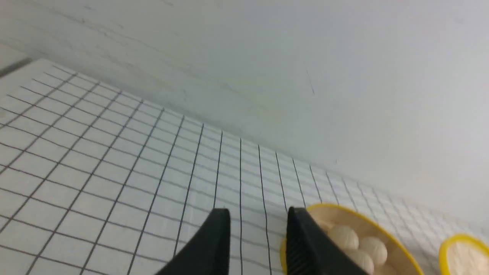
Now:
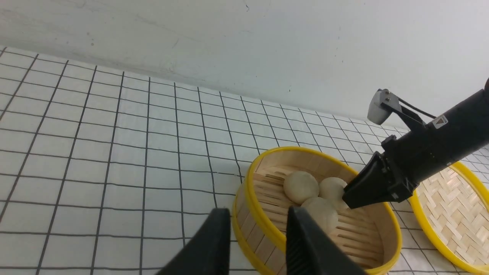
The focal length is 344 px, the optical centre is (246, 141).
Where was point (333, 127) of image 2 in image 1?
[371, 198]
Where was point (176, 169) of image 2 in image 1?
[238, 204]
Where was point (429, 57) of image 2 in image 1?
[467, 151]
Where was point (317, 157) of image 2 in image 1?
[357, 218]
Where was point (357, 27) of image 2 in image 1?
[402, 115]
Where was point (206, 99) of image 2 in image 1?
[264, 156]
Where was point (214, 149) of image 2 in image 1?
[268, 196]
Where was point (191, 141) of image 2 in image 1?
[250, 186]
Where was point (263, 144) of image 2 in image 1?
[309, 199]
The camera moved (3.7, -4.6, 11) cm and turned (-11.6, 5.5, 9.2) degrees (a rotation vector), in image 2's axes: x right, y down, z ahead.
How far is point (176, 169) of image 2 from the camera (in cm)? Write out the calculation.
In image 1: (238, 204)
Lens distortion: small
With the camera's turn undone = (238, 204) rotated by (11.6, -5.5, -9.2) degrees = (210, 137)
Disparity in x = 210 - 176 = 34 px
Pixels from centre = 210 - 246 = -36 px
Depth = (focal length * move right - pixels from centre * move ahead) / disparity = (344 * 3.7 - (-36) * 11) / 34 = (1272.8 - (-396)) / 34 = 1668.8 / 34 = 49.1 cm
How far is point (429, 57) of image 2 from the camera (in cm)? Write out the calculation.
In image 1: (467, 151)
Lens distortion: small
With the camera's turn undone = (467, 151) rotated by (11.6, -5.5, -9.2) degrees = (421, 50)
Disparity in x = 421 - 429 = -8 px, too small to triangulate
Depth ≈ 78.9 cm
